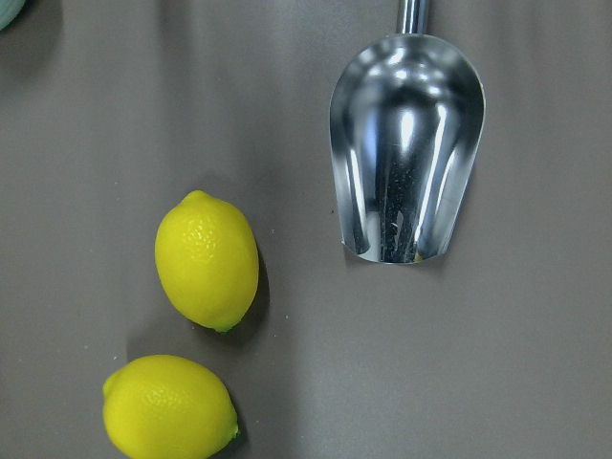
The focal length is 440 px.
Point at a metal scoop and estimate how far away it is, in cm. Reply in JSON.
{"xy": [406, 110], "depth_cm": 27.7}
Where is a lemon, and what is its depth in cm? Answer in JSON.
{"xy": [207, 263], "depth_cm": 26.6}
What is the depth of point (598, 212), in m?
0.31
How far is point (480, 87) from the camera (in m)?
0.27
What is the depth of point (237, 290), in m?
0.28
